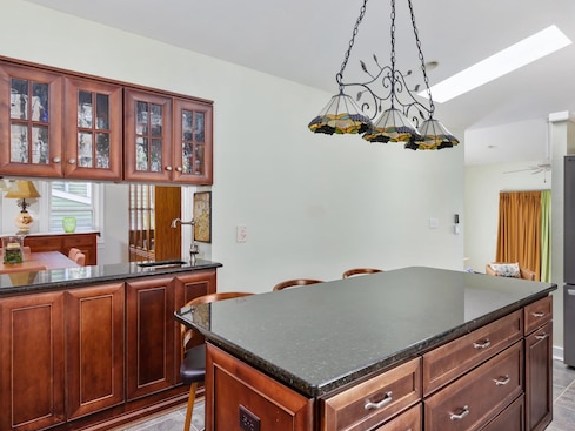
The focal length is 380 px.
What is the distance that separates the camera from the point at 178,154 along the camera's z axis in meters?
2.77

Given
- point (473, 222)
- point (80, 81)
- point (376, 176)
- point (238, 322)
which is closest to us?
point (238, 322)

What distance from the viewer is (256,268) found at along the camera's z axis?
3.20 metres

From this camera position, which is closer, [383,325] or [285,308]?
[383,325]

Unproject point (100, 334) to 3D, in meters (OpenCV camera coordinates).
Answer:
(-1.09, 0.70, 2.36)

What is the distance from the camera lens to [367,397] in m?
1.10

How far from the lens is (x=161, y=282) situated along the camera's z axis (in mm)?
2575

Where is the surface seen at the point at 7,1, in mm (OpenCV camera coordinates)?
(-1557, -1203, 2242)

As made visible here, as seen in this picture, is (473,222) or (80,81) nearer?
(80,81)

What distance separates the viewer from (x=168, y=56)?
2.77m

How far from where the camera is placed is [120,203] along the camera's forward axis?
6989 mm

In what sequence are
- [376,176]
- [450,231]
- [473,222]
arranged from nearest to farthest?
[376,176], [450,231], [473,222]

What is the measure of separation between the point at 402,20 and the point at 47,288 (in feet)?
9.25

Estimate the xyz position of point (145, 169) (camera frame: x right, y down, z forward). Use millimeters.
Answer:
(-954, -314, 2651)

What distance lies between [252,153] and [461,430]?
7.84 feet

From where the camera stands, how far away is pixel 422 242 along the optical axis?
14.9ft

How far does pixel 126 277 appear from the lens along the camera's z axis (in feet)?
7.99

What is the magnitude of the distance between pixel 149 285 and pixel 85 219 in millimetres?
5086

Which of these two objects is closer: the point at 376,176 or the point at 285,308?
the point at 285,308

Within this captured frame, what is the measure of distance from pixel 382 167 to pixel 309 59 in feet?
5.19

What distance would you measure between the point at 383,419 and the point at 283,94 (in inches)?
110

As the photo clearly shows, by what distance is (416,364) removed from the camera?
125cm

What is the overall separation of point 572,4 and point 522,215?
6.49 metres
